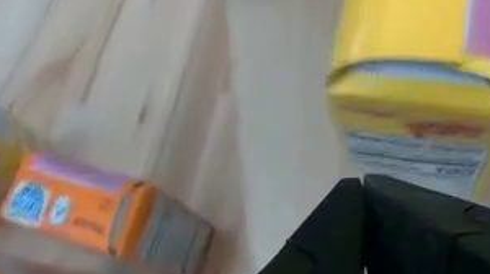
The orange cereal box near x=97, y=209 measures 1.6 inches across.
